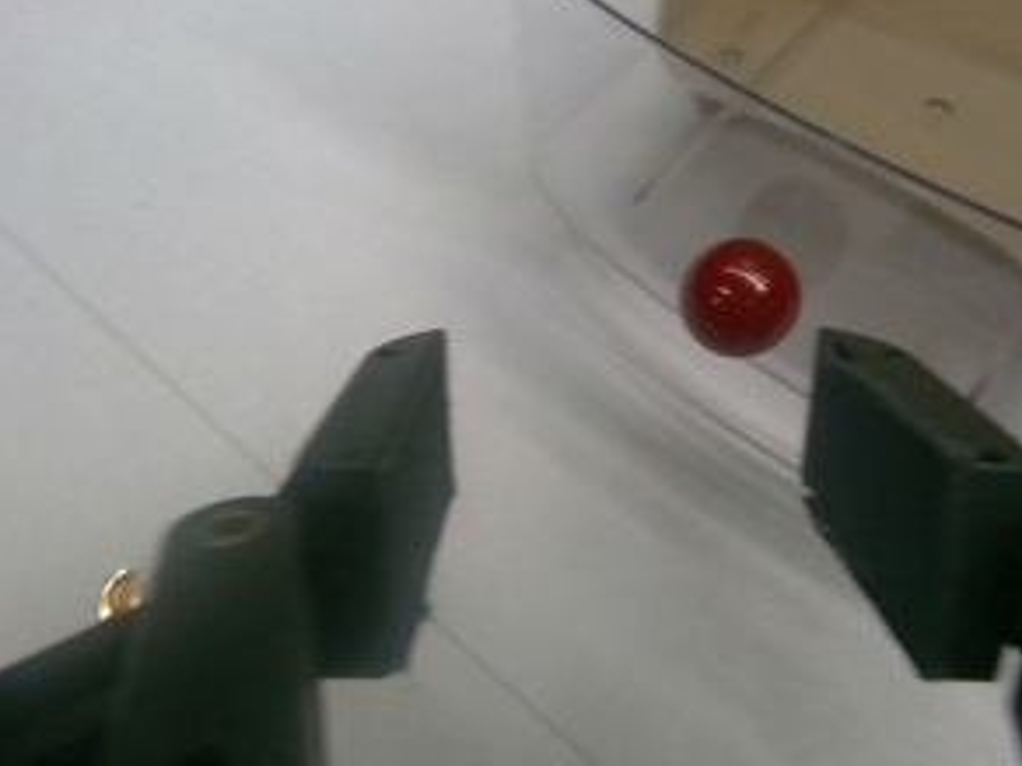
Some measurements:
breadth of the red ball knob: 15 millimeters
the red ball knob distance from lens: 92 millimeters
